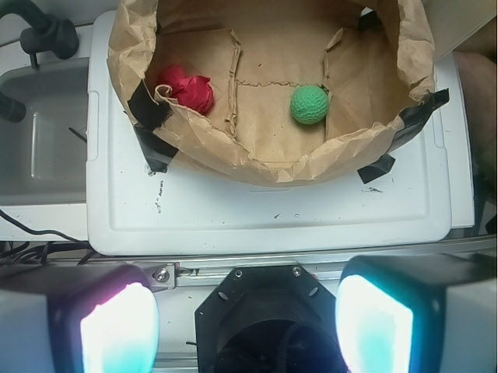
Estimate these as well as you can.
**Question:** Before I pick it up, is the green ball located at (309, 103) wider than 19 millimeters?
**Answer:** yep

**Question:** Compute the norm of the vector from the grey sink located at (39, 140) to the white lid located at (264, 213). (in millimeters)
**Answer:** The distance from the grey sink located at (39, 140) to the white lid located at (264, 213) is 339 millimeters.

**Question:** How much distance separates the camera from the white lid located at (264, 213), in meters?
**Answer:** From the viewpoint of this photo, the white lid located at (264, 213) is 0.283 meters away.

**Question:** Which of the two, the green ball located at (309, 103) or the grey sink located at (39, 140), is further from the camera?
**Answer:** Given the green ball located at (309, 103) and the grey sink located at (39, 140), the farther one from the lens is the grey sink.

